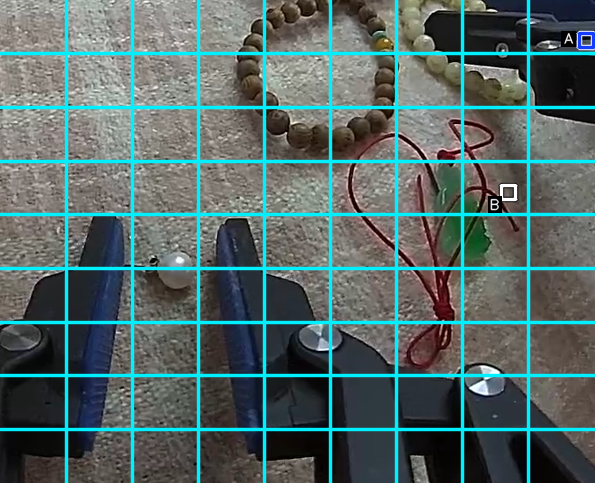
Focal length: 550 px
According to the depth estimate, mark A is 0.132 meters from the camera.
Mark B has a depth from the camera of 0.168 meters.
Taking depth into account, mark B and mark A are 0.054 meters apart.
